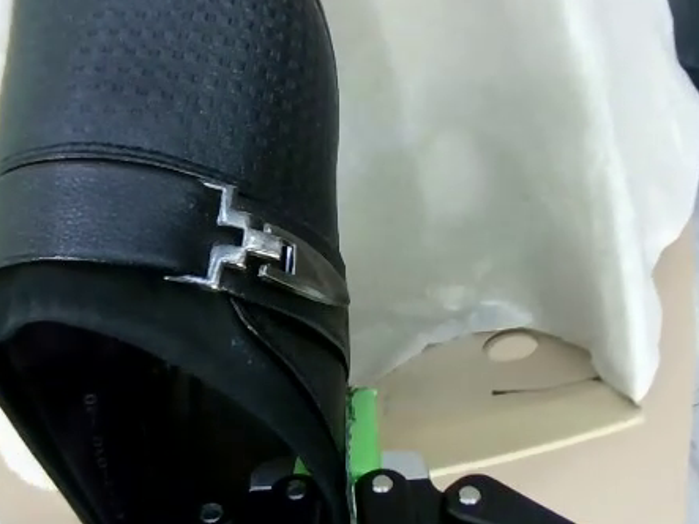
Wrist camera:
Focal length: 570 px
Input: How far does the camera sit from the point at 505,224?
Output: It's about 29.8 cm away.
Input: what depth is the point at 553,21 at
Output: It's 15.9 cm away.
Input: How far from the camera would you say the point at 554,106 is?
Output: 17.7 cm, roughly.
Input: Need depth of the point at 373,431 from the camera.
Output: Close to 12.4 cm.
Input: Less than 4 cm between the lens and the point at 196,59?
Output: Nope
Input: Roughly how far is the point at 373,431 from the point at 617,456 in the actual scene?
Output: They're about 29.7 cm apart.
